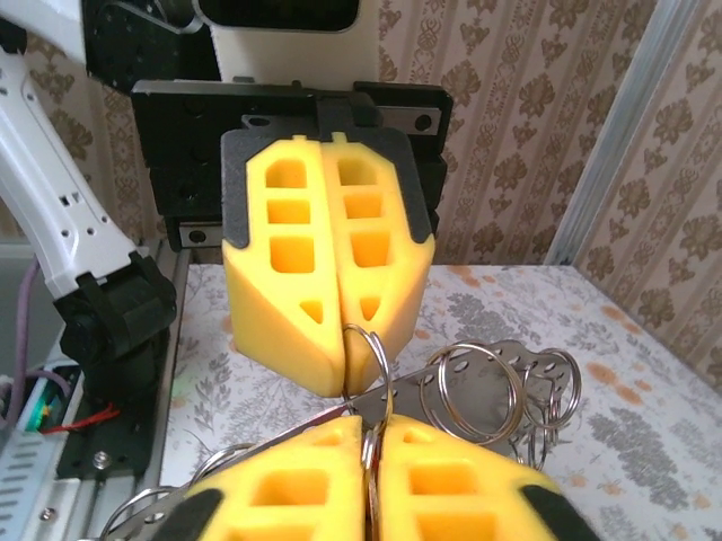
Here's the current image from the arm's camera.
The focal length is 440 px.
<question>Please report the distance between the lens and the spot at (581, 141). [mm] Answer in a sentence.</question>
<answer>Looking through the camera, the spot at (581, 141) is about 802 mm away.</answer>
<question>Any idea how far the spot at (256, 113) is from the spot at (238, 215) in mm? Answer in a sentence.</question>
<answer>The distance of the spot at (256, 113) from the spot at (238, 215) is about 44 mm.</answer>
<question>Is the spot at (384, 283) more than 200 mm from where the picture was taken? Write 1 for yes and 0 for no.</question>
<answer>0</answer>
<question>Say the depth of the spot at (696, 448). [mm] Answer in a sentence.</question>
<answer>The distance from the camera to the spot at (696, 448) is 513 mm.</answer>
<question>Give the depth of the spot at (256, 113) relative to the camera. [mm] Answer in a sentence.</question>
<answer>The range from the camera to the spot at (256, 113) is 131 mm.</answer>
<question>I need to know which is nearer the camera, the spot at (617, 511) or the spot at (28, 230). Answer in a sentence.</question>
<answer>Looking at the spot at (617, 511) and the spot at (28, 230), what sits nearer the lens is the spot at (28, 230).</answer>
